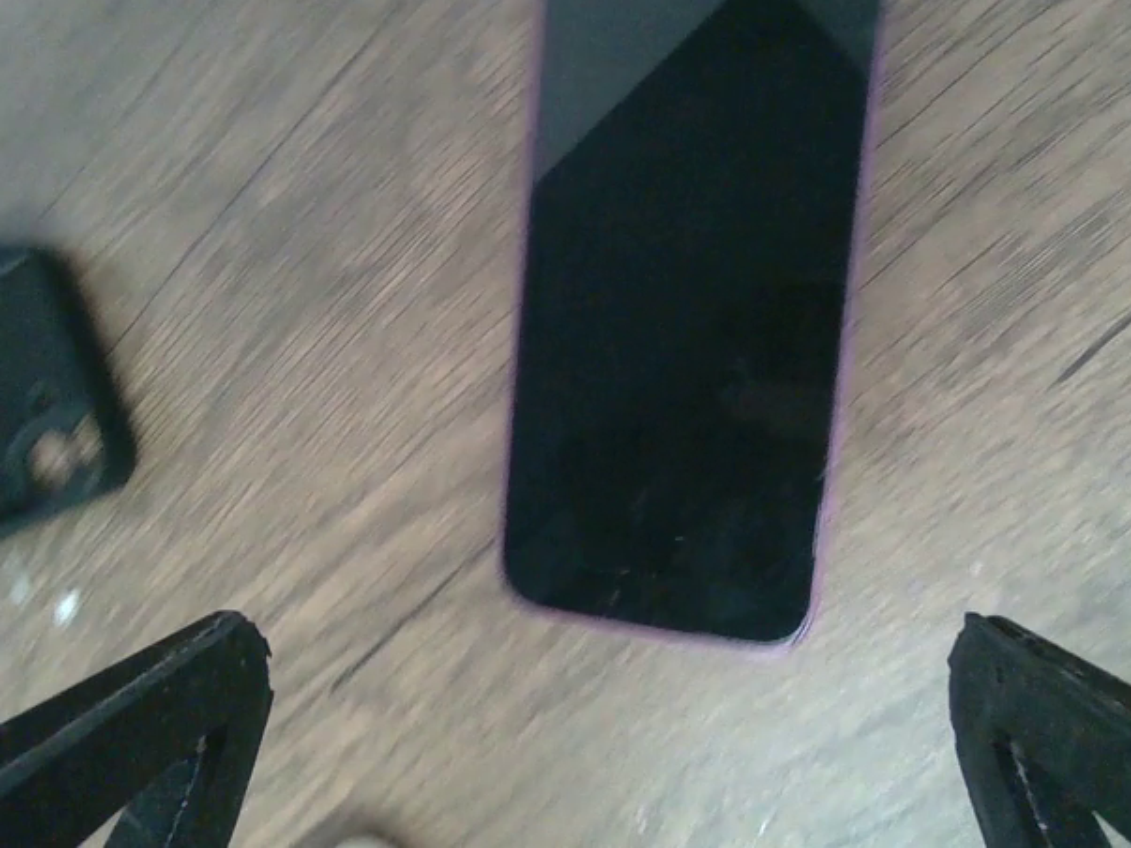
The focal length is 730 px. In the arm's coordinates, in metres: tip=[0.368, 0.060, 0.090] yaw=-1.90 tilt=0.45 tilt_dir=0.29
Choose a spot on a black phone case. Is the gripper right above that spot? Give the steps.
Black phone case: pixel (57, 383)
Going straight down, the gripper lands at: (695, 524)
Gap right in the picture ~ -0.176 m
Gap up in the picture ~ 0.031 m
Picture right, in the arm's axes = (cos(yaw), sin(yaw)) = (cos(-1.90), sin(-1.90)) = (-0.323, -0.946)
Picture up, in the arm's axes = (-sin(yaw), cos(yaw)) = (0.946, -0.323)
Move = gap right * picture right + gap up * picture up = -0.176 * (-0.323, -0.946) + 0.031 * (0.946, -0.323) = (0.086, 0.156) m
Goal = tip + move = (0.368, 0.060) + (0.086, 0.156) = (0.454, 0.216) m
Distance to move = sqrt(0.086**2 + 0.156**2) = 0.178 m
Lined up (within 0.02 m)? 0.178 >= 0.02, so no
